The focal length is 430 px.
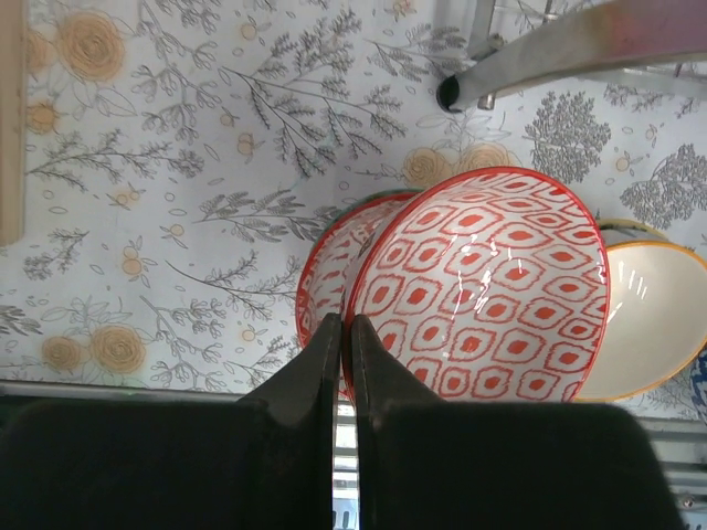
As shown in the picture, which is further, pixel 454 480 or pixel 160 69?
pixel 160 69

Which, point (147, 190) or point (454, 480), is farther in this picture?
point (147, 190)

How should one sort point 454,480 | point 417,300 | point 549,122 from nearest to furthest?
point 454,480 < point 417,300 < point 549,122

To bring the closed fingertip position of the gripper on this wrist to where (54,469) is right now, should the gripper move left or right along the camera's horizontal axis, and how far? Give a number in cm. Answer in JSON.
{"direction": "left", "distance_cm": 1.8}

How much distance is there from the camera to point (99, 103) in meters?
0.269

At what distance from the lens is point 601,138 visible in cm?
29.1

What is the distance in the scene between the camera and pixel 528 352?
0.614 feet

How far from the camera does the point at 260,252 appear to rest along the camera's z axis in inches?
11.79

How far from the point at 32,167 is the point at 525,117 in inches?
12.82

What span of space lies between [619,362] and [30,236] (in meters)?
0.400

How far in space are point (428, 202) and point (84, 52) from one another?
247mm

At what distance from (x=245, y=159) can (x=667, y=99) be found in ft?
0.939

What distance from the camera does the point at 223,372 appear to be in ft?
1.057

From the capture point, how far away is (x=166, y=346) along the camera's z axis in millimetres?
314

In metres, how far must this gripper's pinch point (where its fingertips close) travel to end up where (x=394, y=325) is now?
0.035

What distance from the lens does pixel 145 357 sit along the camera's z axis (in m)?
0.316

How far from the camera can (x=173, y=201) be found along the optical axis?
287mm

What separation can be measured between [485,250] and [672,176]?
0.217 meters

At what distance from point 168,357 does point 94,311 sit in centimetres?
6.1

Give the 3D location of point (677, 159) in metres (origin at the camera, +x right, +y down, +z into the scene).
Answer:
(0.226, -0.078, 0.297)

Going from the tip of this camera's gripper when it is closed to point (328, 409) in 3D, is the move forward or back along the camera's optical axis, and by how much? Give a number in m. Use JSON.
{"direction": "back", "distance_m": 0.072}

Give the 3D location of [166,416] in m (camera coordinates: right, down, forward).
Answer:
(-0.015, 0.012, 0.034)

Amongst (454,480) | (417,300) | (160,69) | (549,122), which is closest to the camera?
(454,480)

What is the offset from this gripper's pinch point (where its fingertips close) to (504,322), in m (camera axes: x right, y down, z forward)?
(0.069, 0.004, 0.039)

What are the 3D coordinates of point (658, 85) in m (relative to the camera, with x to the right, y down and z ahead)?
(0.203, -0.124, 0.283)

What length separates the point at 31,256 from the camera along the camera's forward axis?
0.958 ft

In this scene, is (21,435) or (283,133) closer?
(21,435)
